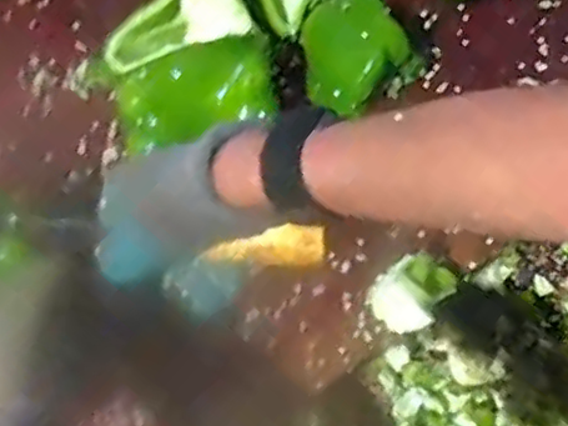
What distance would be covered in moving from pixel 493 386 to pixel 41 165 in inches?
18.18

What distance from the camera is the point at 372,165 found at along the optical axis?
328 millimetres

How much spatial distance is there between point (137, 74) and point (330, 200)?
235mm

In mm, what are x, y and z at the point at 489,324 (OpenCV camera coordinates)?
(220, 119, 812)

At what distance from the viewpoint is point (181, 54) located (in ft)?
1.74

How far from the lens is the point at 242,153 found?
36.8 centimetres

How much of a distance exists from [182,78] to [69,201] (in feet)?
0.41

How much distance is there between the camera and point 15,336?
423 millimetres

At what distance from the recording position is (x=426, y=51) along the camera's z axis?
0.58 metres

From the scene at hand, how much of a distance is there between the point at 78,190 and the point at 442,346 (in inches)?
16.48

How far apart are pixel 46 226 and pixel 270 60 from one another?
191mm

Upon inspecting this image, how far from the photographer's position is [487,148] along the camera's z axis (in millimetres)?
295

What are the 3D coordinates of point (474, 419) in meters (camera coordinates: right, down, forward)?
(0.185, 0.199, 0.740)

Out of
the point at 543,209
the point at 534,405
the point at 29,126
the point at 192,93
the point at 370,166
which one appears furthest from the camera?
the point at 534,405

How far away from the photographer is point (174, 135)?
52.9 cm

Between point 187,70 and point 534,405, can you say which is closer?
point 187,70

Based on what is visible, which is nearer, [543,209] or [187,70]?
[543,209]

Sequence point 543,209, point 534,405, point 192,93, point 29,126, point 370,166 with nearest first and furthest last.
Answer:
point 543,209, point 370,166, point 192,93, point 29,126, point 534,405

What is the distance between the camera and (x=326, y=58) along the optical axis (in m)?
0.55

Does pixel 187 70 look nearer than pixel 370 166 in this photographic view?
No

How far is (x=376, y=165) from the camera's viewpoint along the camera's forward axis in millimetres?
327

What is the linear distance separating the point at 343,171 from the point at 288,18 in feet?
0.88

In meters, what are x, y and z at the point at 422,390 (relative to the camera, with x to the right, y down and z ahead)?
(0.140, 0.179, 0.779)
